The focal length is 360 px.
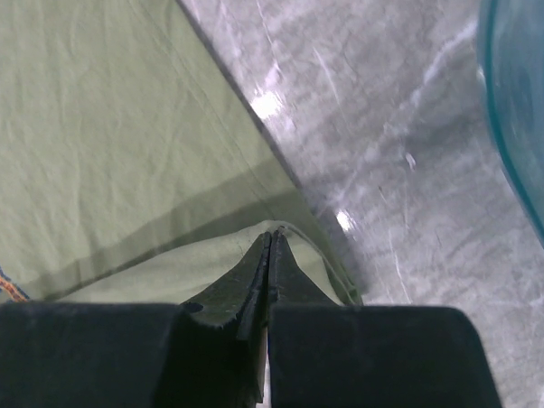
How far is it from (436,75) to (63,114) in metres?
0.216

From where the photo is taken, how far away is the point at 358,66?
0.564 feet

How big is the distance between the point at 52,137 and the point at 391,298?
23.5 cm

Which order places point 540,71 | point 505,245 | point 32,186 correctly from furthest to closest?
point 32,186
point 505,245
point 540,71

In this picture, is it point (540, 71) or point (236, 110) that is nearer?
point (540, 71)

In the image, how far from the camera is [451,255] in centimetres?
19.3

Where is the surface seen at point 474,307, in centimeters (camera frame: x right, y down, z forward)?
(11.7, 6.0, 20.0)

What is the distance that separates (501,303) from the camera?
0.641 ft

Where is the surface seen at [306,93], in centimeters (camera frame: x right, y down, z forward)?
(1.8, -5.7, 18.2)

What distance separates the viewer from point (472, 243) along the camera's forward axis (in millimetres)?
188

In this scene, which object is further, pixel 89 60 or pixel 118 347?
pixel 89 60

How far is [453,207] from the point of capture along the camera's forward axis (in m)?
0.184

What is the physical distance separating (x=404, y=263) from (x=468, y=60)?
0.110 m

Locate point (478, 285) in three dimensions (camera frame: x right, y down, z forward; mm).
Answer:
(116, 46, 195)

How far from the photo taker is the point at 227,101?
19.4 centimetres

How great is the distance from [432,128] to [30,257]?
292mm

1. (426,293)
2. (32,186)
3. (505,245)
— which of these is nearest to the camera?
(505,245)

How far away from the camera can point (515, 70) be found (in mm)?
150

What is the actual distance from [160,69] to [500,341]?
0.251m

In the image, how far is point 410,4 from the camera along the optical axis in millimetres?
157

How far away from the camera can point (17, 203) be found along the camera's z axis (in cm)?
25.7

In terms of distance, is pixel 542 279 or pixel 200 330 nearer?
pixel 200 330

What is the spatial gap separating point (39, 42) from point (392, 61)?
0.658 ft
